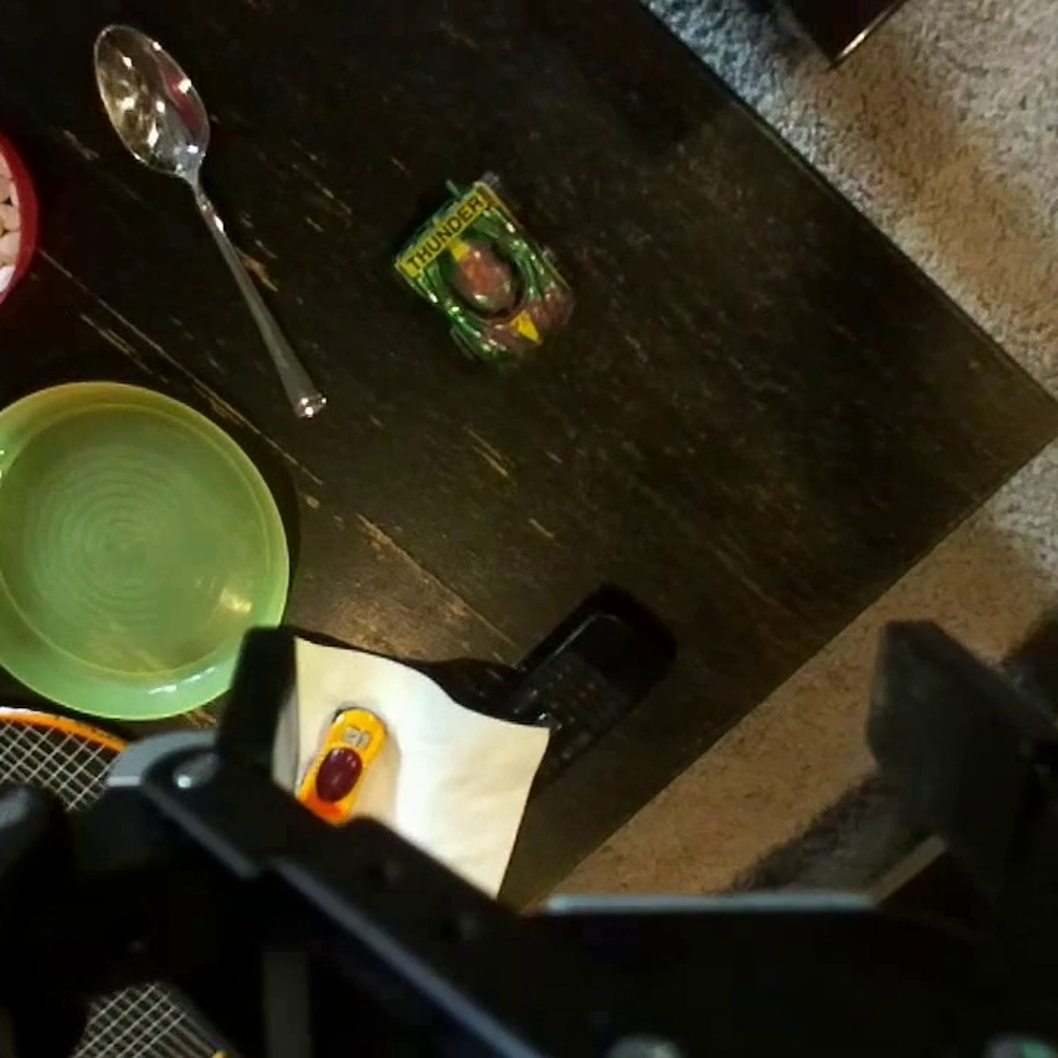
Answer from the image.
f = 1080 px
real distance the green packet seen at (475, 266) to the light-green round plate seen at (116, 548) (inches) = 9.8
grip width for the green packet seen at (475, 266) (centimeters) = 5.0
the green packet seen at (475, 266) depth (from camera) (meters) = 0.471
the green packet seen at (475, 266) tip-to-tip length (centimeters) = 7.6
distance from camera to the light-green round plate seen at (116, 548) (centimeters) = 58.2
